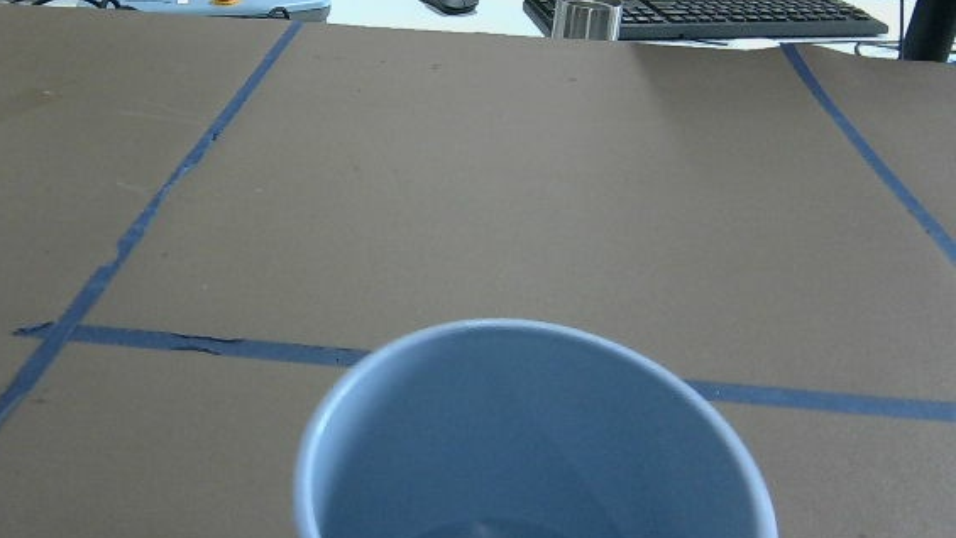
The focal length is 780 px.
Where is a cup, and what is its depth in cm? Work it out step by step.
Position in the image: (586, 14)
Opposite edges: (556, 13), (620, 17)
Apparent span = sqrt((620 - 556)**2 + (17 - 13)**2) = 64 px
Real span ~ 5.4 cm
Depth = focal length * real span / apparent span = 780 * 5.4 / 64 = 65.8 cm
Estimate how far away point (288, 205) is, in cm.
40.7
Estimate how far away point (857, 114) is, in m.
0.53
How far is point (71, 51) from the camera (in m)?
0.59
